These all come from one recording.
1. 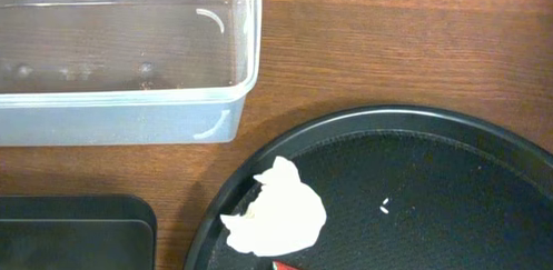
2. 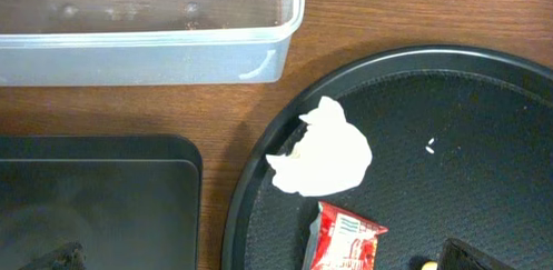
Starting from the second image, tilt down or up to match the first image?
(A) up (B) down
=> A
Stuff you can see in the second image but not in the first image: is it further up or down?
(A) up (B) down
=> B
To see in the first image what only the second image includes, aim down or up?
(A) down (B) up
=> A
